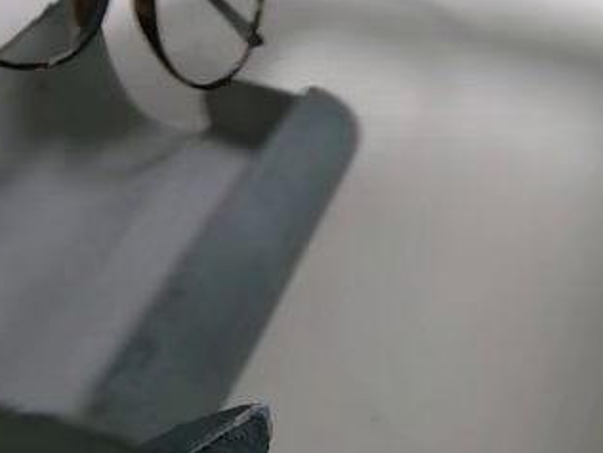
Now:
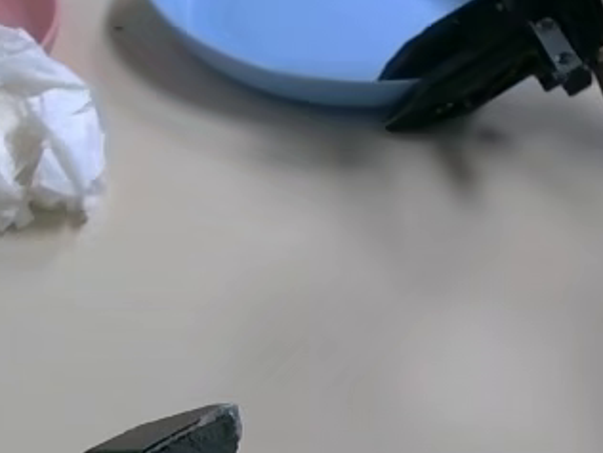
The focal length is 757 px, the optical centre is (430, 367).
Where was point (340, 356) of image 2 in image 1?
[473, 73]
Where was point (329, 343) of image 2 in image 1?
[468, 65]
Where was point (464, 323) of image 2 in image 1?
[579, 80]
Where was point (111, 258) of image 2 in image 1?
out of view
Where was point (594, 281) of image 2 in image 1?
out of view
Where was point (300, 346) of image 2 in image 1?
[446, 63]
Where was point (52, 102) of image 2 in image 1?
out of view
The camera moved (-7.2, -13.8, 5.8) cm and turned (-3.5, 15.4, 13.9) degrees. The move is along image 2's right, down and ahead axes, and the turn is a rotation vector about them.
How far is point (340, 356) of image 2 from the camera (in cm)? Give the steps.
Same point in image 1: (473, 73)
Lens distortion: small
Without the rotation = (473, 73) rotated by (3.5, -15.4, -13.9) degrees = (184, 31)
Parallax in y = 31 - 356 = -325 px
Pixels from centre = 31 - 367 = -336 px
Depth = (focal length · move down - pixels from centre · move ahead) / parallax = (757 · (-13.8) - (-336) · 5.8) / (-325) = (-10446.6 - (-1948.8)) / (-325) = -8497.8 / (-325) = 26.1 cm
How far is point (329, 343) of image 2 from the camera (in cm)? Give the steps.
Same point in image 1: (468, 65)
Lens distortion: small
Without the rotation = (468, 65) rotated by (3.5, -15.4, -13.9) degrees = (176, 23)
Parallax in y = 23 - 343 = -320 px
Pixels from centre = 23 - 367 = -344 px
Depth = (focal length · move down - pixels from centre · move ahead) / parallax = (757 · (-13.8) - (-344) · 5.8) / (-320) = (-10446.6 - (-1995.2)) / (-320) = -8451.4 / (-320) = 26.4 cm
